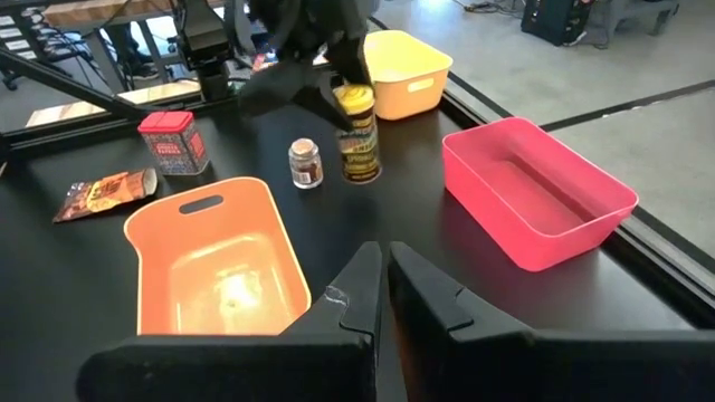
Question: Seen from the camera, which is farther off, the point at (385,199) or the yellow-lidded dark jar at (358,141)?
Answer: point at (385,199)

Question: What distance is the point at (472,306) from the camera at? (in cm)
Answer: 6.7

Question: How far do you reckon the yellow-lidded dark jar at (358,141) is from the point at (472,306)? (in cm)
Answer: 34.3

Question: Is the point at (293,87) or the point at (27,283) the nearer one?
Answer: point at (293,87)

